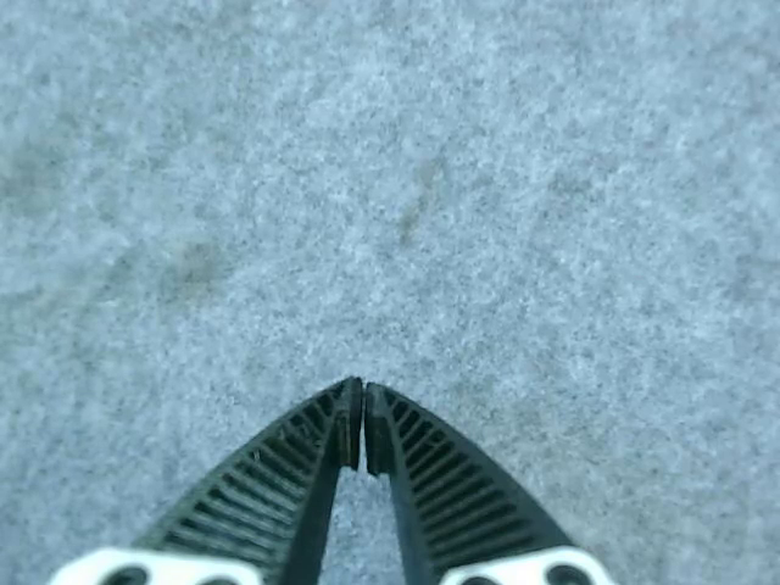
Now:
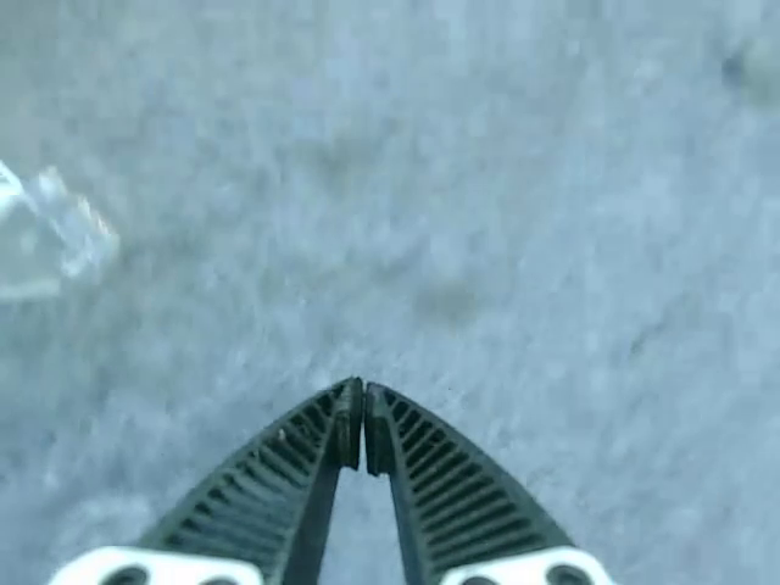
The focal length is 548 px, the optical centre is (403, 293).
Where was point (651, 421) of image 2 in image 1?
[446, 294]
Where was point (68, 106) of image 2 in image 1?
out of view
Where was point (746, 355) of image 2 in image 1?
[520, 182]
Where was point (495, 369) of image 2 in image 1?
[268, 311]
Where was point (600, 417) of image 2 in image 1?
[394, 313]
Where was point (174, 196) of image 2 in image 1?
out of view
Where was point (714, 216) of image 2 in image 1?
[440, 44]
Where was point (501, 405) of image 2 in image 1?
[288, 346]
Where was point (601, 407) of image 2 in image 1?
[391, 302]
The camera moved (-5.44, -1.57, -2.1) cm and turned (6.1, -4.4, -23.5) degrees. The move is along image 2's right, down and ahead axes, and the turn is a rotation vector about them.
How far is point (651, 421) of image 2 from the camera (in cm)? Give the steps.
Same point in image 1: (446, 294)
Lens distortion: small
Corrected for the turn = (446, 294) rotated by (-6.1, 4.4, 23.5) degrees = (472, 377)
Shift in x = 472 - 651 = -179 px
Pixels from centre = 472 - 403 = 69 px
Depth = (focal length * move right - pixels from centre * move ahead) / shift = (548 * (-5.44) - 69 * (-2.1)) / (-179) = (-2981.12 - (-144.9)) / (-179) = -2836.22 / (-179) = 15.8 cm
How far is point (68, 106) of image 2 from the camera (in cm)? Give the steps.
Same point in image 1: out of view, so can't triangulate
Depth ~ 19.8 cm
